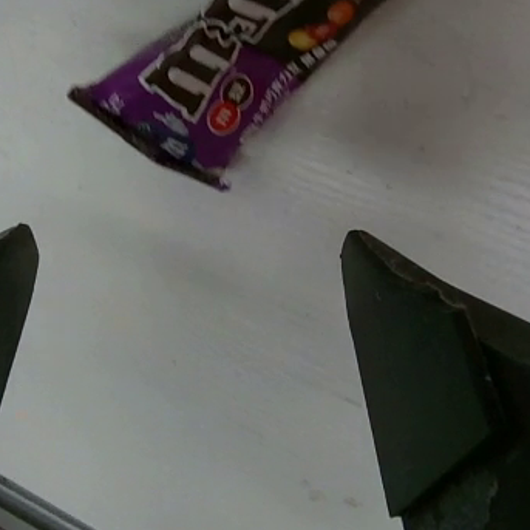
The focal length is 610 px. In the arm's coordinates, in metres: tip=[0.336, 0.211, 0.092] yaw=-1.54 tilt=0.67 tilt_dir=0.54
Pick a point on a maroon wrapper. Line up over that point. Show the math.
Maroon wrapper: at (275, 61)
Where the gripper would land: (272, 163)
Gap right in the picture: about 0.005 m
Gap up in the picture: about 0.038 m
Picture right, in the arm's axes = (cos(yaw), sin(yaw)) = (cos(-1.54), sin(-1.54)) = (0.031, -1.000)
Picture up, in the arm's axes = (-sin(yaw), cos(yaw)) = (1.000, 0.031)
Move = gap right * picture right + gap up * picture up = 0.005 * (0.031, -1.000) + 0.038 * (1.000, 0.031) = (0.038, -0.004) m
Target = tip + move = (0.336, 0.211) + (0.038, -0.004) = (0.374, 0.207) m
Distance to move = sqrt(0.038^2 + (-0.004)^2) = 0.038 m
Lined up to begin with (within 0.02 m)? 0.038 >= 0.02, so no
